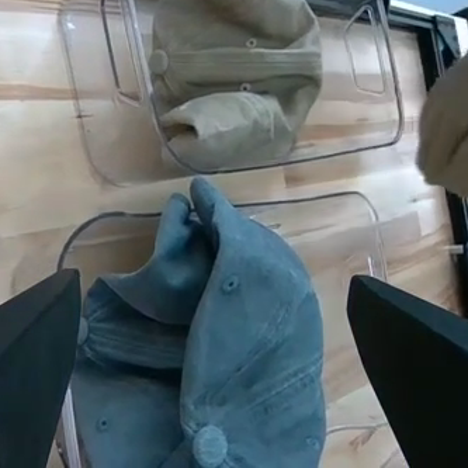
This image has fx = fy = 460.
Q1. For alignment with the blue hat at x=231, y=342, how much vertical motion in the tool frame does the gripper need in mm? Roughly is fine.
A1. down by 72 mm

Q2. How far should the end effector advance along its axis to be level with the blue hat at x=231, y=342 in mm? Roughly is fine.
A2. 85 mm

